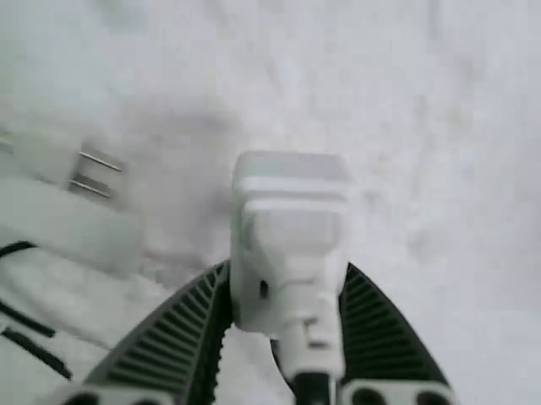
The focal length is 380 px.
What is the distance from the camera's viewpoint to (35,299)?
0.173m

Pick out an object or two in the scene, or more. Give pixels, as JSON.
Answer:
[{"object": "white plug", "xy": [289, 223]}]

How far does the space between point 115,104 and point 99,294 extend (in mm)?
89

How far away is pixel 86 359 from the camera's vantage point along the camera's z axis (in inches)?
7.71

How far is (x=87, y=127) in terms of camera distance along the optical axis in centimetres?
13.0

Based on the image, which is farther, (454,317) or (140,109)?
(454,317)

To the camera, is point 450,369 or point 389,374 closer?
point 389,374

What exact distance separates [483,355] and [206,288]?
0.560 ft

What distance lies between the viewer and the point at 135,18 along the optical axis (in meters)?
0.113

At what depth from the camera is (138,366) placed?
3.28 inches

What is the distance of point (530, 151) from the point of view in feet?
0.460

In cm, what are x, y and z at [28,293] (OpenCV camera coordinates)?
(-10.4, 4.2, 17.1)

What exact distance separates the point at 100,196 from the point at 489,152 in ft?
0.474

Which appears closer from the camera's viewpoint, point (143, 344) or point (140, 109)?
point (143, 344)

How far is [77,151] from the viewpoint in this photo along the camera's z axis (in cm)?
13.4

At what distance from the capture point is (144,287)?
17.0 centimetres

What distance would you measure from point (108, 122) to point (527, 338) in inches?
8.73

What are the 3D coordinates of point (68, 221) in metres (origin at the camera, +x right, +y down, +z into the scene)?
(-0.075, 0.009, 0.149)
